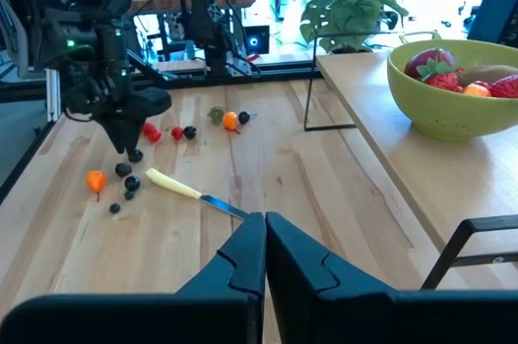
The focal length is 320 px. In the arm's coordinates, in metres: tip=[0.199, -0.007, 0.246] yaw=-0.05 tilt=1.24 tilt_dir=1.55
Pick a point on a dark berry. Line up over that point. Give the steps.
Dark berry: at (133, 182)
Spot straight below the gripper: below the image
Offset right in the image ~ -0.198 m
Offset up in the image ~ 0.308 m
Image right, in the arm's axes = (cos(yaw), sin(yaw)) = (cos(-0.05), sin(-0.05)) = (0.999, -0.050)
Image up, in the arm's axes = (-sin(yaw), cos(yaw)) = (0.050, 0.999)
Move = offset right * image right + offset up * image up = -0.198 * (0.999, -0.050) + 0.308 * (0.050, 0.999) = (-0.182, 0.318) m
New position = tip + move = (0.199, -0.007) + (-0.182, 0.318) = (0.017, 0.311) m
Length of the move = sqrt((-0.182)**2 + 0.318**2) = 0.366 m
Already lined up (within 0.02 m)? 0.366 >= 0.02, so no
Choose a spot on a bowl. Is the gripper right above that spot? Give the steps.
Bowl: at (452, 116)
Spot straight below the gripper: below the image
Offset right in the image ~ 0.175 m
Offset up in the image ~ 0.183 m
Image right, in the arm's axes = (cos(yaw), sin(yaw)) = (cos(-0.05), sin(-0.05)) = (0.999, -0.050)
Image up, in the arm's axes = (-sin(yaw), cos(yaw)) = (0.050, 0.999)
Move = offset right * image right + offset up * image up = 0.175 * (0.999, -0.050) + 0.183 * (0.050, 0.999) = (0.184, 0.174) m
New position = tip + move = (0.199, -0.007) + (0.184, 0.174) = (0.383, 0.167) m
Length of the move = sqrt(0.184**2 + 0.174**2) = 0.253 m
Lined up (within 0.02 m)? 0.253 >= 0.02, so no
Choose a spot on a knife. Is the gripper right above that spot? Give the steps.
Knife: at (161, 180)
Spot straight below the gripper: below the image
Offset right in the image ~ -0.157 m
Offset up in the image ~ 0.318 m
Image right, in the arm's axes = (cos(yaw), sin(yaw)) = (cos(-0.05), sin(-0.05)) = (0.999, -0.050)
Image up, in the arm's axes = (-sin(yaw), cos(yaw)) = (0.050, 0.999)
Move = offset right * image right + offset up * image up = -0.157 * (0.999, -0.050) + 0.318 * (0.050, 0.999) = (-0.141, 0.326) m
New position = tip + move = (0.199, -0.007) + (-0.141, 0.326) = (0.058, 0.319) m
Length of the move = sqrt((-0.141)**2 + 0.326**2) = 0.355 m
Lined up (within 0.02 m)? 0.355 >= 0.02, so no
